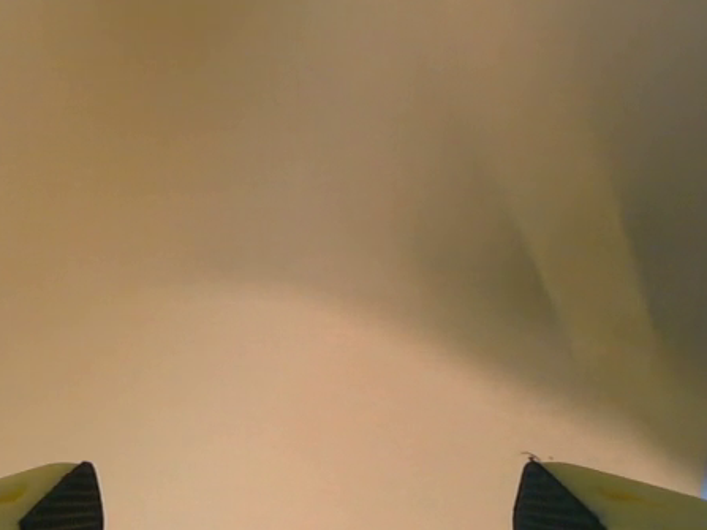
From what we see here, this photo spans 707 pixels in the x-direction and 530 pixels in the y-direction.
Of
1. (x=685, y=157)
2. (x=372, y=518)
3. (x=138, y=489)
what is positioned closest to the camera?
(x=685, y=157)

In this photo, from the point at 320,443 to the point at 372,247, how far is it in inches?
1.90

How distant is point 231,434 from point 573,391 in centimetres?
8.3

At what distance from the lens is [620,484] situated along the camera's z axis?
8.4 centimetres

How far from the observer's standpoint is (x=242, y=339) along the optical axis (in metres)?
0.152

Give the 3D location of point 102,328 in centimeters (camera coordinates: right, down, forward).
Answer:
(-7.3, 1.8, 17.4)

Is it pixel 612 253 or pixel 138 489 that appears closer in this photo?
pixel 612 253

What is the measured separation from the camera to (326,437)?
14.4cm

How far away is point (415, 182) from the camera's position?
0.424 feet

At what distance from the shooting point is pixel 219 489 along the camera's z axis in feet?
0.526

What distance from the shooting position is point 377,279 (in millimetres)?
135

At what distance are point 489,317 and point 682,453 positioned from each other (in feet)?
0.131

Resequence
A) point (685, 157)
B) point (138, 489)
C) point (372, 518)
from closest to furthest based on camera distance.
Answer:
point (685, 157) < point (372, 518) < point (138, 489)

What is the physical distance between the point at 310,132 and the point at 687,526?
100 mm

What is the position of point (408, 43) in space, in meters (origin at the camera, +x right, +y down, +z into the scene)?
(0.011, -0.045, 0.127)

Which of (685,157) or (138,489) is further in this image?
(138,489)

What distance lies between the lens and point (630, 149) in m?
0.112

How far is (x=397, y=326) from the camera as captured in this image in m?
0.134

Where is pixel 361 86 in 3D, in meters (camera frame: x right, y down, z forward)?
(0.001, -0.038, 0.132)

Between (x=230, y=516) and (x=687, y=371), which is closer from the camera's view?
(x=687, y=371)

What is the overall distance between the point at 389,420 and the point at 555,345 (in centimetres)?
3.9

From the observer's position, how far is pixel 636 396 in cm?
11.5

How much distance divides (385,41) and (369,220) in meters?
0.037
